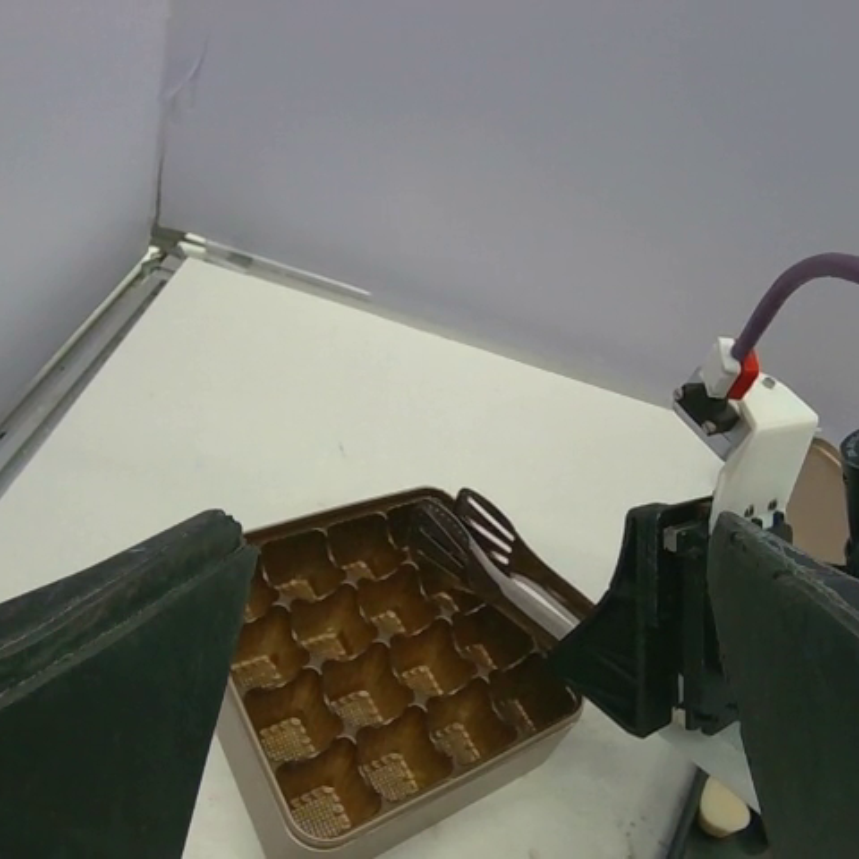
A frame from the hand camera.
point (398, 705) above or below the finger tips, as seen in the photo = below
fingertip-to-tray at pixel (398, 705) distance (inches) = 12.9
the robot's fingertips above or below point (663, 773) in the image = above
